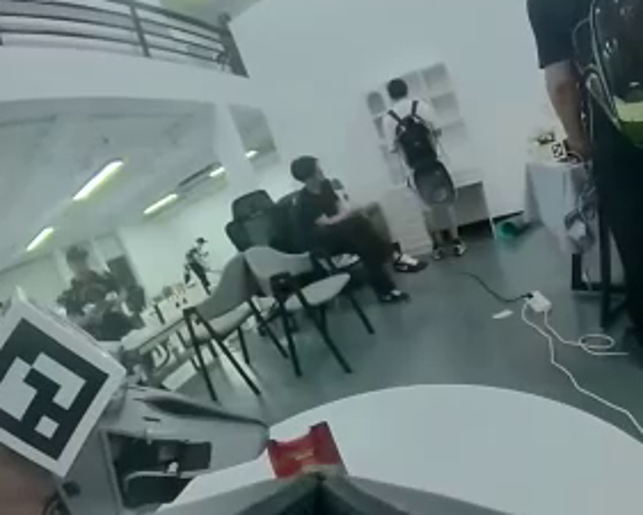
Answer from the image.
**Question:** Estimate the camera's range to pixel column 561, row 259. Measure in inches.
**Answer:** 91.4 inches.

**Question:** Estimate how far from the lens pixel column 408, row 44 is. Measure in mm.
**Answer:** 3726 millimeters.

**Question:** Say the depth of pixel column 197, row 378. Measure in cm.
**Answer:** 275.9 centimeters.

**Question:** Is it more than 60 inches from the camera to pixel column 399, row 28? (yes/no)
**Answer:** Yes.

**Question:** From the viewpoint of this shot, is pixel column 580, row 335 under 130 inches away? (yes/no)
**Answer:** Yes.

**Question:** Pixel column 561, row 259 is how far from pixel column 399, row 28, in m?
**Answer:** 3.189 meters.

